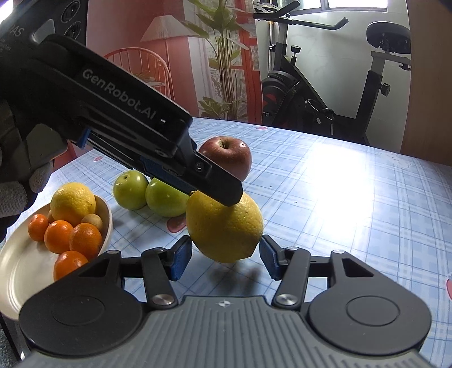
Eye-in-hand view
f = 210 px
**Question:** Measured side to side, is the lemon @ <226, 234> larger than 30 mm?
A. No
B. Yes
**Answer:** B

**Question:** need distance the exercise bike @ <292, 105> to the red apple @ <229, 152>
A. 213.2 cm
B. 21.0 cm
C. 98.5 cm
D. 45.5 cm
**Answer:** C

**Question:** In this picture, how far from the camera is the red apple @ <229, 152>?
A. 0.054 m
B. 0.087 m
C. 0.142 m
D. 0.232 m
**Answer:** D

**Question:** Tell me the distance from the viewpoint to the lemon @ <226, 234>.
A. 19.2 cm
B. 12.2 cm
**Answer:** B

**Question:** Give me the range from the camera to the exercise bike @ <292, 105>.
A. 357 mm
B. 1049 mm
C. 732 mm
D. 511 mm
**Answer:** B

